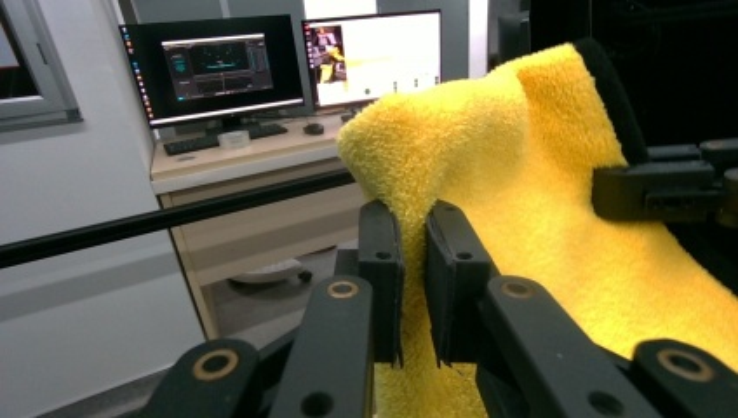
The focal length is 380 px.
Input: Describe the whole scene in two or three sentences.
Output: A black gripper in the foreground pinches a fluffy yellow cloth, and another dark gripper-like part touches the cloth on the right. Behind them, a light wood desk against the wall holds two monitors, a keyboard and a mouse. A black bar crosses the view in front of the desk.
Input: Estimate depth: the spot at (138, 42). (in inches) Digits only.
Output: 52.5
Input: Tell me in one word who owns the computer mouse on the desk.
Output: Unknown
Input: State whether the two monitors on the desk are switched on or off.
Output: Both switched on
